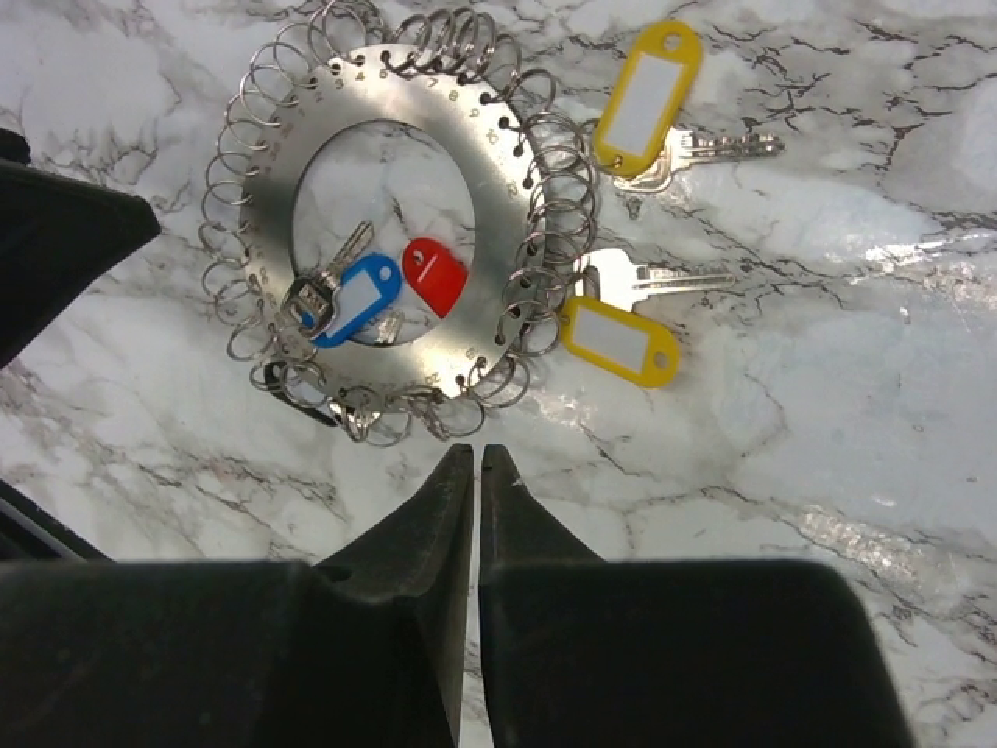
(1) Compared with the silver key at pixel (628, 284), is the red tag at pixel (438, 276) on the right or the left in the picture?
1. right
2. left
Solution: 2
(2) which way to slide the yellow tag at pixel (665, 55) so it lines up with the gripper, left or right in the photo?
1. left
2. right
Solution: 1
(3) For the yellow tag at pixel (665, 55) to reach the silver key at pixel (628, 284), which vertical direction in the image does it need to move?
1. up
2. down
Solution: 2
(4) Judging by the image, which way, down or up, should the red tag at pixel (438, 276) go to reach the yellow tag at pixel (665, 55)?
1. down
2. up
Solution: 2
